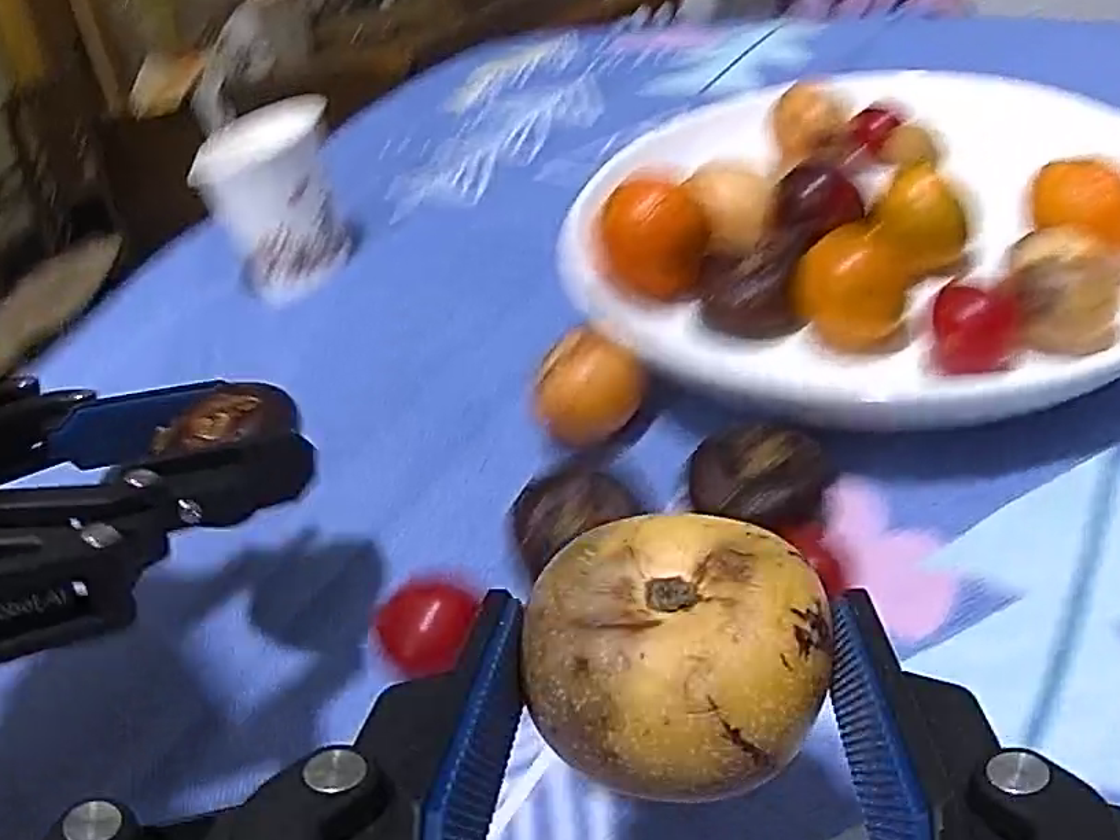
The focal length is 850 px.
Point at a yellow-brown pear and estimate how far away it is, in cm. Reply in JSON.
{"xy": [675, 658], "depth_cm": 10.0}
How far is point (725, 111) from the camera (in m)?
0.400
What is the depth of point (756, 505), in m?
0.218
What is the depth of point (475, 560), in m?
0.248
